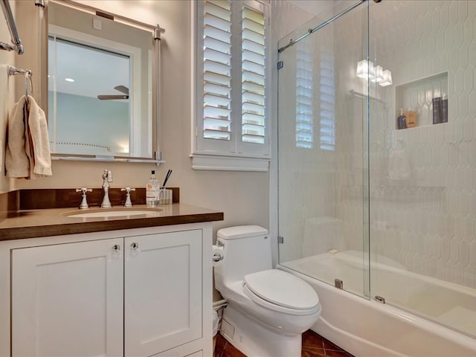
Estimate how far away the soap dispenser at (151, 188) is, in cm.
151.0
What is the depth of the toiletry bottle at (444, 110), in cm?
182.2
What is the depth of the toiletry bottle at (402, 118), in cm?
203.7
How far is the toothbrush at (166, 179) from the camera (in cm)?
165.9
